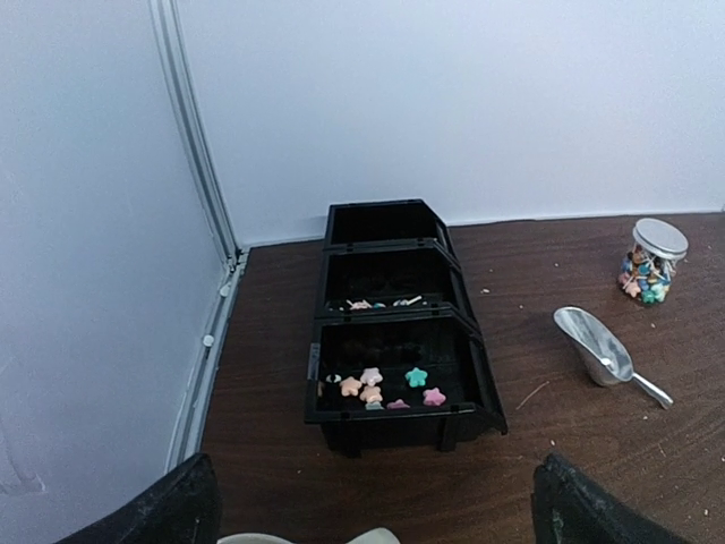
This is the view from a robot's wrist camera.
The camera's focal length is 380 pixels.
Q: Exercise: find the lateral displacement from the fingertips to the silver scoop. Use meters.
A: Best guess: 0.247 m to the right.
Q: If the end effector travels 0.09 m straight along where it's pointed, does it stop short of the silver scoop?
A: Yes
